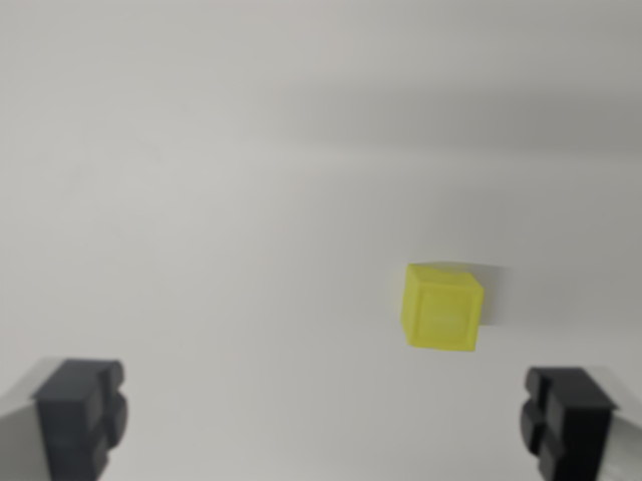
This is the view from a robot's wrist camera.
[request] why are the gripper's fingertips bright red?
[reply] They aren't red, the fingertips are dark grey to black.
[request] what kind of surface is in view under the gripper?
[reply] It's a plain, pale grey flat surface.
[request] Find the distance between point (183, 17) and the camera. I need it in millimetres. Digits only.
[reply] 408
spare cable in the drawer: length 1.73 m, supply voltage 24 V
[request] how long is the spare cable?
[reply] 1.73 m
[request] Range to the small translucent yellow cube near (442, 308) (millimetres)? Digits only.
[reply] 408
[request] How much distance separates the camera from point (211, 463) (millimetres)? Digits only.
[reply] 502
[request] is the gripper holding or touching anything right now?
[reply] No, nothing.
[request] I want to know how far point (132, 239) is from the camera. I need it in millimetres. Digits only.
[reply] 452
